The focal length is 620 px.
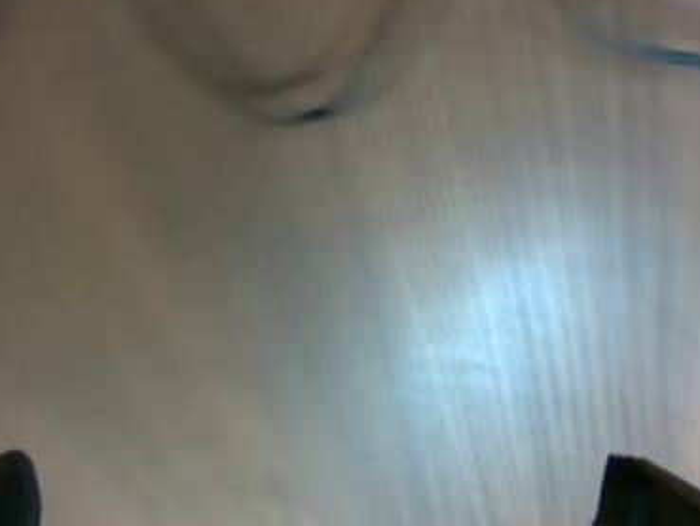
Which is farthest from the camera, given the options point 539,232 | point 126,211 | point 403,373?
point 403,373

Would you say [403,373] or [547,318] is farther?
[403,373]

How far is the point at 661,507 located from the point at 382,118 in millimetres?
175

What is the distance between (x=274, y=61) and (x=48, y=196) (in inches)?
5.91

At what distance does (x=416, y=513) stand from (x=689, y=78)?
0.304m

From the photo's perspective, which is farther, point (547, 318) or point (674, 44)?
point (547, 318)

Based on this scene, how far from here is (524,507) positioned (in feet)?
1.190

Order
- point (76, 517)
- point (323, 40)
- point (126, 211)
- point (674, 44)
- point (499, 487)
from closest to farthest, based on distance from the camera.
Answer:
point (674, 44)
point (323, 40)
point (126, 211)
point (499, 487)
point (76, 517)

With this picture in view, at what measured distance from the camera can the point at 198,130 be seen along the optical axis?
255 millimetres

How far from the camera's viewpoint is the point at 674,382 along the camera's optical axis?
0.905 feet

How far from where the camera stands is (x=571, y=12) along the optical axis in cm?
19.3

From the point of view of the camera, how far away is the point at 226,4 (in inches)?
8.60

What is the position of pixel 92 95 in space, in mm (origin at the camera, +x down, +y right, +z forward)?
(-72, -111, 258)

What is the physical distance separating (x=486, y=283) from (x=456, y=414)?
93mm

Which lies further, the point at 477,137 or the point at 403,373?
the point at 403,373

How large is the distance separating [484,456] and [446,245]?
144mm

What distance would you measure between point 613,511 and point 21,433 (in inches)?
19.49

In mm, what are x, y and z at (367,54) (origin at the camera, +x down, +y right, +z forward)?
(-74, 6, 218)

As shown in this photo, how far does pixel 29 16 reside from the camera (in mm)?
241

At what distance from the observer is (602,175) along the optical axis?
8.83 inches

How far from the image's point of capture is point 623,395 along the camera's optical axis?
0.946 ft

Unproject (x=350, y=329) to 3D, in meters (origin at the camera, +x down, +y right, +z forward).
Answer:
(0.033, 0.000, 0.307)

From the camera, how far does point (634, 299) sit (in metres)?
0.254
